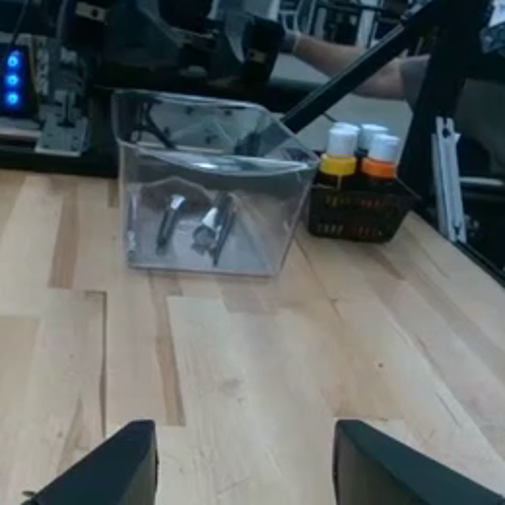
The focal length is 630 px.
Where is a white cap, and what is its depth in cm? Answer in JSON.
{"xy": [383, 150], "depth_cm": 59.8}
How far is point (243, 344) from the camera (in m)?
0.425
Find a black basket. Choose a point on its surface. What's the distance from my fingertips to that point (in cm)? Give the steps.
Where the fingertips would meet: at (250, 444), depth ≈ 11.0 cm
Black basket: at (352, 214), depth ≈ 61.4 cm
Ahead = object depth - fingertip depth = 61.4 - 11.0 = 50.4 cm
Right of the fingertips ≈ 14.7 cm
Down from the fingertips ≈ -13.6 cm
Total distance = sqrt(ahead^2 + right^2 + down^2) = sqrt(50.4^2 + 14.7^2 + (-13.6)^2) = 54.2 cm
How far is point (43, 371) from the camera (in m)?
0.368
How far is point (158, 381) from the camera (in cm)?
37.3
